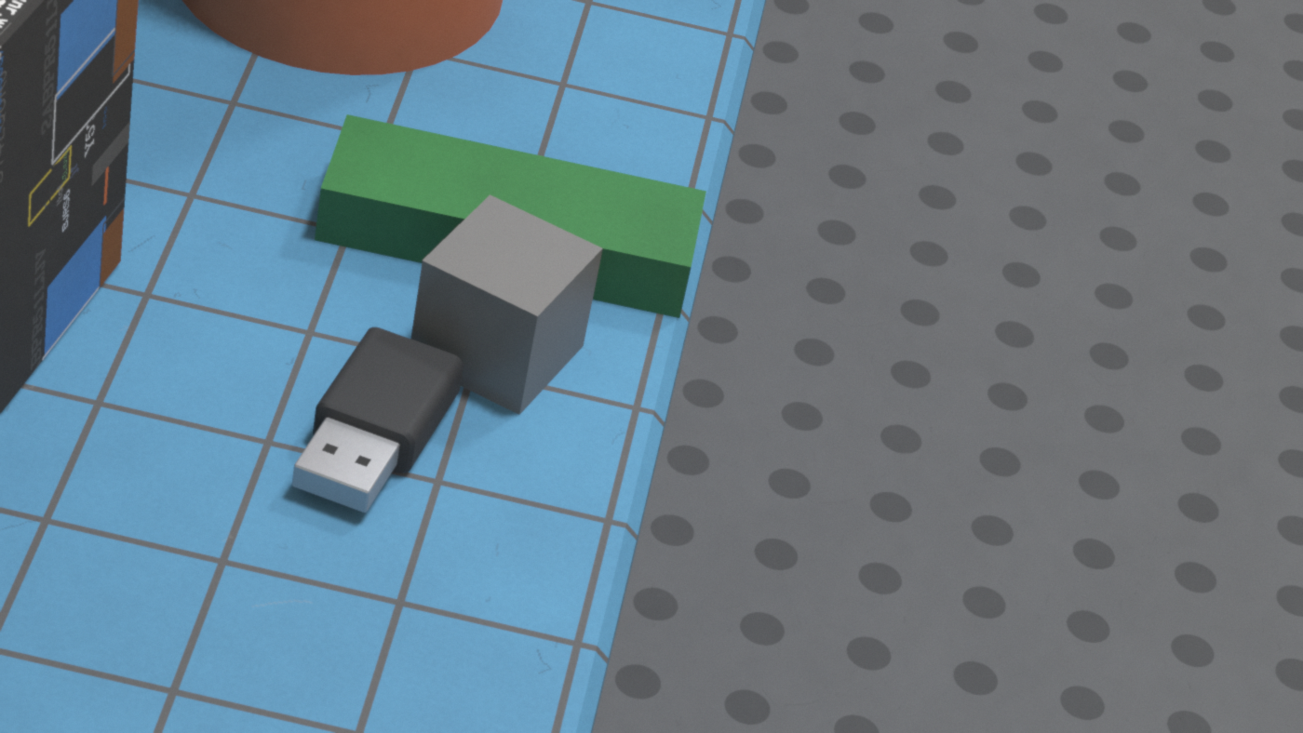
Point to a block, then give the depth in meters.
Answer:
[507,300], 0.478 meters

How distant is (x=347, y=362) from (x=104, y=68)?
2.26 inches

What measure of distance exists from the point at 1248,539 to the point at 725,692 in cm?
33.5

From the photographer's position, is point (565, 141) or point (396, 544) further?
point (565, 141)

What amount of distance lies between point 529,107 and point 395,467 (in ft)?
0.317

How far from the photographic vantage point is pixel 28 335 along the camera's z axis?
18.53 inches

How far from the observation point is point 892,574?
1.685 metres

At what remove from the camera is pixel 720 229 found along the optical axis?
188.0 centimetres

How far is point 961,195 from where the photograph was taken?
1942mm

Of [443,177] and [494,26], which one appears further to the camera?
[494,26]

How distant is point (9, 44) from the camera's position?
424mm

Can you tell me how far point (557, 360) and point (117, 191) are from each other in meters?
0.073

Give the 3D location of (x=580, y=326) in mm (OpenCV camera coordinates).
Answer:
(-11, -6, 498)

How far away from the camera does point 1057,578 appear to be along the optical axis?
67.06 inches

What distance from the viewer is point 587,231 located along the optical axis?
0.509 meters

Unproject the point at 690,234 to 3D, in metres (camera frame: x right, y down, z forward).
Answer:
(0.006, -0.021, 0.512)

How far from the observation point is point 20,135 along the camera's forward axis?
1.443ft

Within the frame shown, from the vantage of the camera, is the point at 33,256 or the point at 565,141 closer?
the point at 33,256
